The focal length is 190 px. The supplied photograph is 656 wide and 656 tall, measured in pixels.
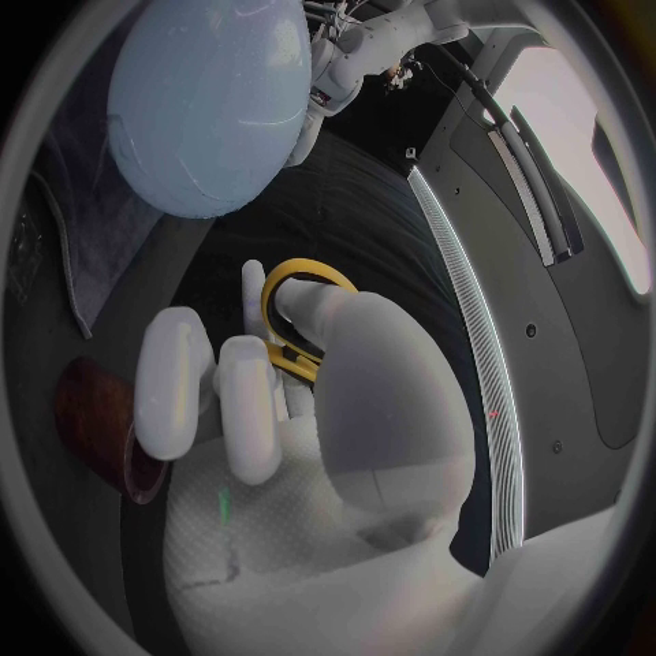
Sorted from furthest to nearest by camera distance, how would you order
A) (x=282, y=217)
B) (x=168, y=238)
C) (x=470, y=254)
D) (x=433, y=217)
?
(x=433, y=217)
(x=470, y=254)
(x=282, y=217)
(x=168, y=238)

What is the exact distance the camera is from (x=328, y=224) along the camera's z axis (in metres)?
1.06

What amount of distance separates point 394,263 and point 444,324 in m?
0.52

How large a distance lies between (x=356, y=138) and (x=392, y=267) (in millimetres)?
2038

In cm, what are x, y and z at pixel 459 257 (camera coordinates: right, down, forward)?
(127.5, -52.2, 139.4)

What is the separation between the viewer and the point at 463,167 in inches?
53.18

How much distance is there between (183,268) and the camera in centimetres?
27.7

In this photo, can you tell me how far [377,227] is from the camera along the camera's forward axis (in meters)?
1.29

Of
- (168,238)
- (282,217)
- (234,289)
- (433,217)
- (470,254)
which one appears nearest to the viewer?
(168,238)

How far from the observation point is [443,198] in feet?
5.36

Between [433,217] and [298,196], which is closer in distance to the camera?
[298,196]

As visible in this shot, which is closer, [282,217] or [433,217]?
[282,217]

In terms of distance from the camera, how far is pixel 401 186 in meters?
2.01

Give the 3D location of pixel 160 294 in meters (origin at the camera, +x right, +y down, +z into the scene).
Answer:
(-0.257, -0.042, 0.222)

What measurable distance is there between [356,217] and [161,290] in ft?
4.10

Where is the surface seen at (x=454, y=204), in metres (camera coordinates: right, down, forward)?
(1.387, -1.044, 1.490)

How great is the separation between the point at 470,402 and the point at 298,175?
177.3 cm

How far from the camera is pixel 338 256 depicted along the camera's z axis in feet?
3.20

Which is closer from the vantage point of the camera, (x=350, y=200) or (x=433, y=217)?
(x=350, y=200)

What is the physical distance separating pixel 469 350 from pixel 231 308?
1611mm

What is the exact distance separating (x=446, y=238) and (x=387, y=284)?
3.719 ft

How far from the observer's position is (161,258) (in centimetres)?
20.9

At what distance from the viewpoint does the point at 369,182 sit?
162.8 cm
